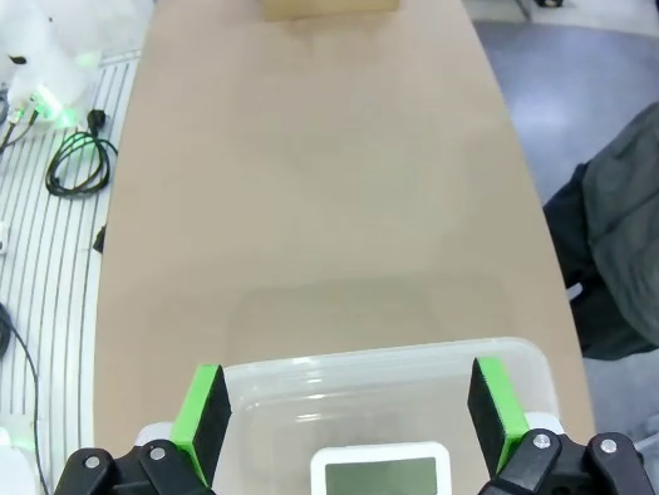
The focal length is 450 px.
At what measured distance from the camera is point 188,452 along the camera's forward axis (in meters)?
0.102

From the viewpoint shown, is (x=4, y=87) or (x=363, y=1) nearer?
(x=363, y=1)

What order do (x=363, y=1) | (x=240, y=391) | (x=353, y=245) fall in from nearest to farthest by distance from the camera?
(x=240, y=391) < (x=353, y=245) < (x=363, y=1)

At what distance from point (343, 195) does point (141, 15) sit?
182.3 centimetres

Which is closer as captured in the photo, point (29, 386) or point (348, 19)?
point (29, 386)

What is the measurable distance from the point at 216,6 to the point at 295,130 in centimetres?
36.7

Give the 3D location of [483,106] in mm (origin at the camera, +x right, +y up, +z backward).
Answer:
(235, 216, -648)

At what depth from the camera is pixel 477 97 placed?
65.6cm

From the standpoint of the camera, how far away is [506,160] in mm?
608

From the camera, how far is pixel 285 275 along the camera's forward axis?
550 millimetres

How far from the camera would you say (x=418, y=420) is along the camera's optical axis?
474mm

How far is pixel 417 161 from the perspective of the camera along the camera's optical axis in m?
0.610

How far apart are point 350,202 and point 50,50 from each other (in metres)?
0.702

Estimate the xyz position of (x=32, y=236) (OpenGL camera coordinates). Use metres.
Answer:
(-0.568, 0.019, -0.744)

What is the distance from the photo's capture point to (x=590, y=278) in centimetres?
75.0

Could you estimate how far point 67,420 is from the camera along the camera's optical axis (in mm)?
606

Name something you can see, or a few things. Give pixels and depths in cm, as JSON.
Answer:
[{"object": "tub", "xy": [380, 373], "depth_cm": 43.9}, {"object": "clock", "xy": [380, 481], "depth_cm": 40.3}]

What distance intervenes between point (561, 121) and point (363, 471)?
1.827 metres
